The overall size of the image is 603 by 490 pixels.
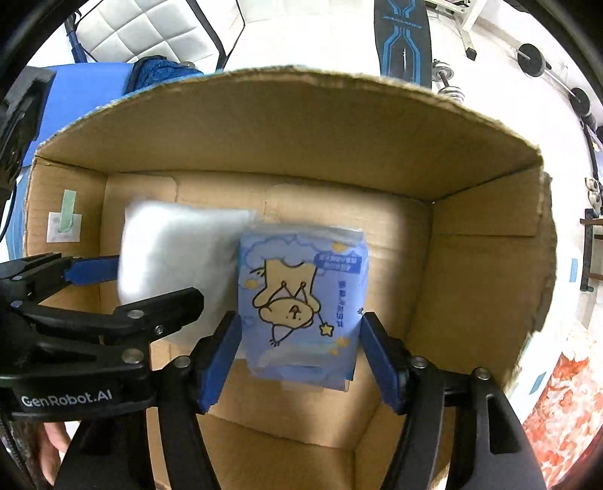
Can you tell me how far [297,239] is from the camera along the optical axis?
119 mm

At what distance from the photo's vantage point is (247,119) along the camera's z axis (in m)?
0.07

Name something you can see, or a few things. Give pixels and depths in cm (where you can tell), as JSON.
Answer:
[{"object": "open cardboard box", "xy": [486, 264], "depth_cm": 7.6}, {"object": "blue pack", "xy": [301, 297], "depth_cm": 12.1}, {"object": "blue cloth", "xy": [162, 71]}]

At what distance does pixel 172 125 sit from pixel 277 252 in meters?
0.08

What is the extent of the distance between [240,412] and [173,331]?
5.66 inches

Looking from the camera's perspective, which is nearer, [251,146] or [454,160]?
[454,160]

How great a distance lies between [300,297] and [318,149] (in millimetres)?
74

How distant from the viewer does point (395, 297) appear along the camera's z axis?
0.490ft

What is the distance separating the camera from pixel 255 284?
12.4 cm

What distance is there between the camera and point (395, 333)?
15.1 centimetres

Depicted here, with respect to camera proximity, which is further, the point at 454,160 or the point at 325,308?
the point at 325,308

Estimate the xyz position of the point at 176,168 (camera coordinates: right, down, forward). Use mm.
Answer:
(-98, -69, 157)

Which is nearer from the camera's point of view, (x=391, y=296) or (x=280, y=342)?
(x=280, y=342)

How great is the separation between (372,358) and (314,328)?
0.121 feet

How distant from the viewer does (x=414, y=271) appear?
5.73 inches

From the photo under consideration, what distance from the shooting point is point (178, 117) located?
2.82 inches

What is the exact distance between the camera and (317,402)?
6.55 inches

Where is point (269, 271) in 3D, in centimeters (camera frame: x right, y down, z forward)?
(-1.6, 0.9, 12.3)
